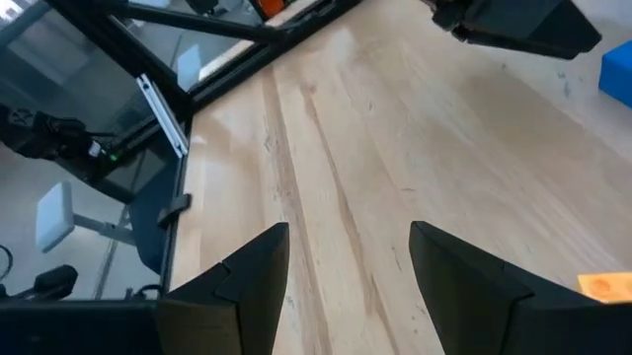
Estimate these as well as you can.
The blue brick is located twenty-five centimetres from the end effector's fingertips.
